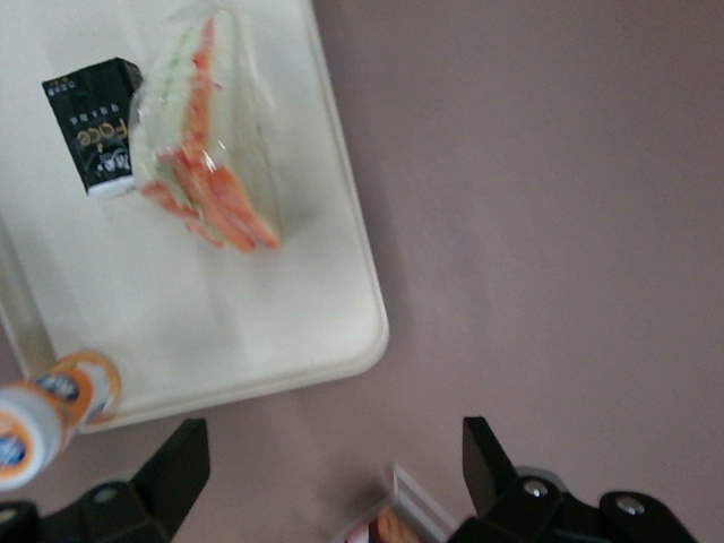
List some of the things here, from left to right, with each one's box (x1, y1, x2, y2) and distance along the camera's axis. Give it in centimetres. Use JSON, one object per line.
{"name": "white plastic tray", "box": [0, 0, 388, 429], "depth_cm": 31.7}
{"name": "orange and white bottle", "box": [0, 351, 120, 491], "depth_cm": 24.9}
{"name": "black packet", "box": [42, 58, 143, 197], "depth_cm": 26.5}
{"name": "wrapped sandwich", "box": [130, 10, 281, 251], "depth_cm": 20.6}
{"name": "small snack box", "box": [330, 466, 456, 543], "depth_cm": 33.6}

